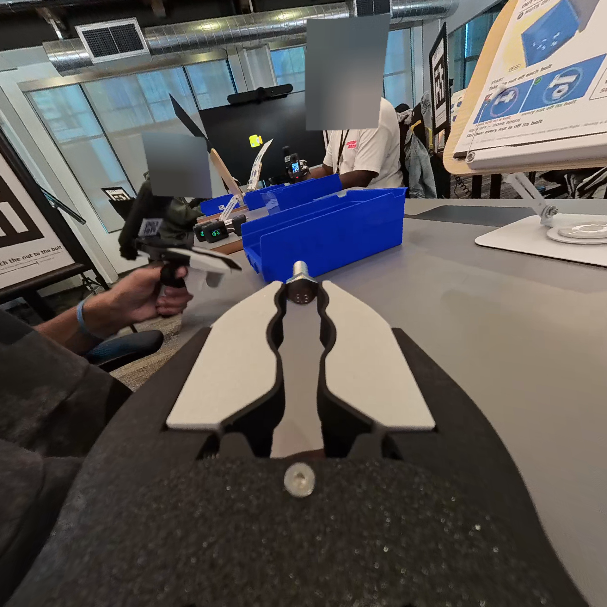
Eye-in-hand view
Tell me how far it is between the silver bolt at (300, 285) and point (258, 270). I need it in inches. Digits only.
13.7
Which one is more distant from the lens: the silver bolt at (300, 285) or point (296, 203)?
point (296, 203)
Is point (357, 405) at a shallower depth than point (433, 11)? Yes or no?
yes
What's the z-distance of point (180, 402) from the camera? I need it in inches. Digits only.
2.7
how far is point (25, 75) from point (357, 405) in real life
I need it in inches. Digits only.
229.1
